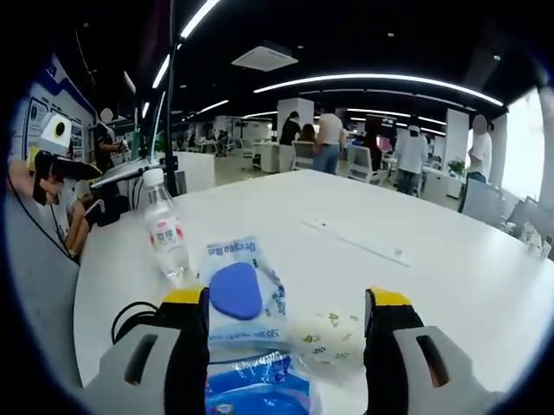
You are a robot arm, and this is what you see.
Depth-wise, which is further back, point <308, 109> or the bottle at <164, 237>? Point <308, 109> is the more distant one.
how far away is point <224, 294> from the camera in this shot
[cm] That's 22.8 cm.
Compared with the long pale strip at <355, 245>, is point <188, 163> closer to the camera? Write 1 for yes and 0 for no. 0
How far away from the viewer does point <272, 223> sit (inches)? That's 18.0 in.
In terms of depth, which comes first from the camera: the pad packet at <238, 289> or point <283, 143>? Looks like the pad packet at <238, 289>.
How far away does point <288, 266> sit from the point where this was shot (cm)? Close to 30.8 cm.
